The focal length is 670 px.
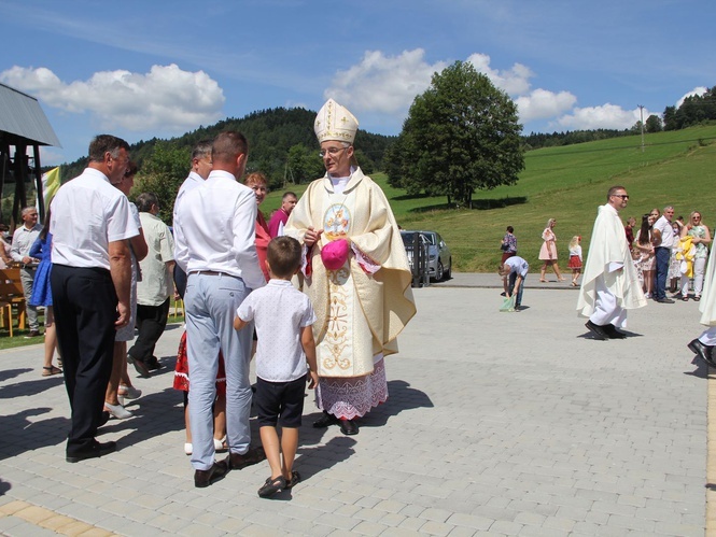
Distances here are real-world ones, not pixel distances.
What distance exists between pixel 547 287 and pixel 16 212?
25.3 meters

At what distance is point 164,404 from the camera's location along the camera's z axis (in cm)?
650

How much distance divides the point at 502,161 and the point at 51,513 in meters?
58.3

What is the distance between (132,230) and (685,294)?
48.1 feet

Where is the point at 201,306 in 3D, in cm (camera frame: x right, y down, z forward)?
(-102, 25, 438)

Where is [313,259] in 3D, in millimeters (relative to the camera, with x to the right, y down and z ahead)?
(-373, -73, 5666)

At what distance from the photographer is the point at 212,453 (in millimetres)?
4320

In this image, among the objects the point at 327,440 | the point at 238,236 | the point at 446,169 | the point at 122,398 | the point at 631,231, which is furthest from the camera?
the point at 446,169

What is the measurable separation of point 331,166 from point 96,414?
2.68 metres

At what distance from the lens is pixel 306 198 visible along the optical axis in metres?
5.83

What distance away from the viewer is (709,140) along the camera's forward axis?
69.0 m

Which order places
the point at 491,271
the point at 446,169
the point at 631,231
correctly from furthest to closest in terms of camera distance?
1. the point at 446,169
2. the point at 491,271
3. the point at 631,231

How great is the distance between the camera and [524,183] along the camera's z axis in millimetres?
67495

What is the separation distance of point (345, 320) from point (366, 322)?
18 cm

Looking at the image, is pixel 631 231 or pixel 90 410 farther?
pixel 631 231

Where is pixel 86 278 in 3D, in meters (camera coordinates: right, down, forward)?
(-1.91, 0.07, 4.74)

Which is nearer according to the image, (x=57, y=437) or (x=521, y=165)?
(x=57, y=437)

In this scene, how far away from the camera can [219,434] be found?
199 inches

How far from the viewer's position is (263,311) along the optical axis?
420 cm

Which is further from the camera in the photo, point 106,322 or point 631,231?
point 631,231

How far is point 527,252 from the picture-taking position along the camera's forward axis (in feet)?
96.9

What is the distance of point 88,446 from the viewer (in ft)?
15.9

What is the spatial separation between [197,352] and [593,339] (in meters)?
7.33
